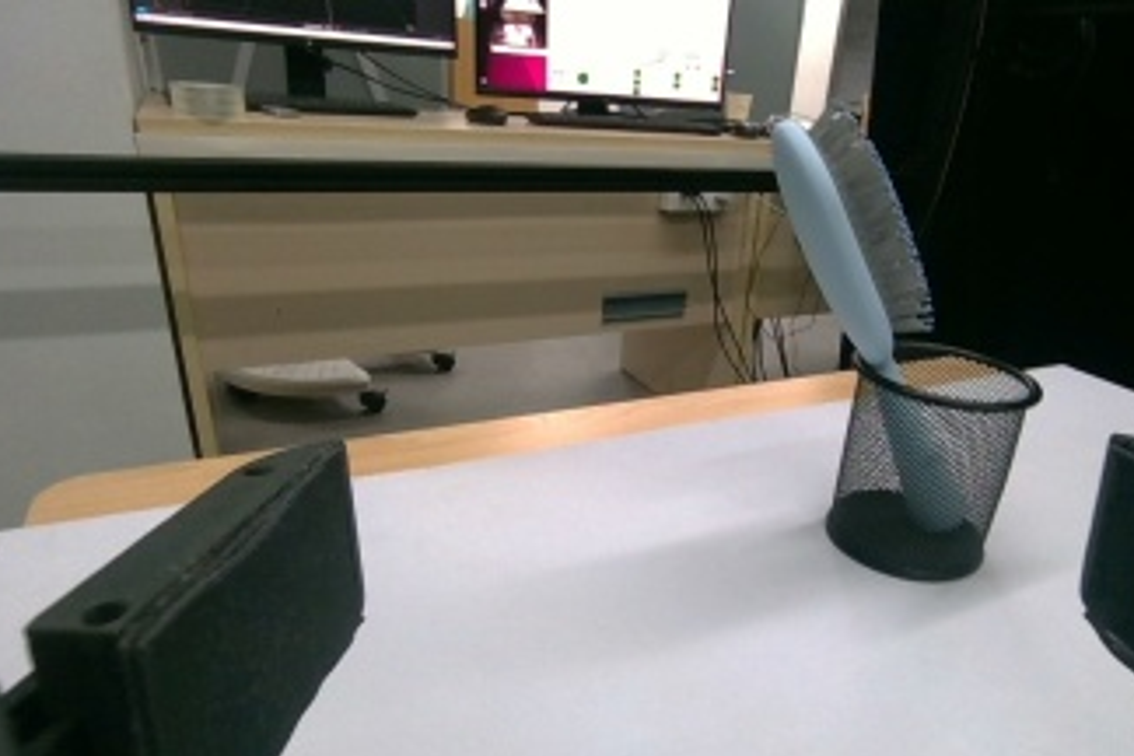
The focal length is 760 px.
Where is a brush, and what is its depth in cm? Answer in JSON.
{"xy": [838, 194], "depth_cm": 31.0}
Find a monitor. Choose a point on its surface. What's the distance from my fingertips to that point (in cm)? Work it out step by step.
Where the fingertips would meet: pixel (706, 470), depth ≈ 11.4 cm
Monitor: pixel (596, 54), depth ≈ 173.8 cm
Forward = object depth - fingertip depth = 173.8 - 11.4 = 162.4 cm
Right of the fingertips ≈ -11.3 cm
Down from the fingertips ≈ -84.8 cm
Distance = sqrt(forward^2 + right^2 + down^2) = sqrt(162.4^2 + (-11.3)^2 + (-84.8)^2) = 183.6 cm
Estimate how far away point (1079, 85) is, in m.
1.442
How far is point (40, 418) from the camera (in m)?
1.214
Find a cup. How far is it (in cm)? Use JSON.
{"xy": [936, 421], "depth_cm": 34.3}
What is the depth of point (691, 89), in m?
1.851
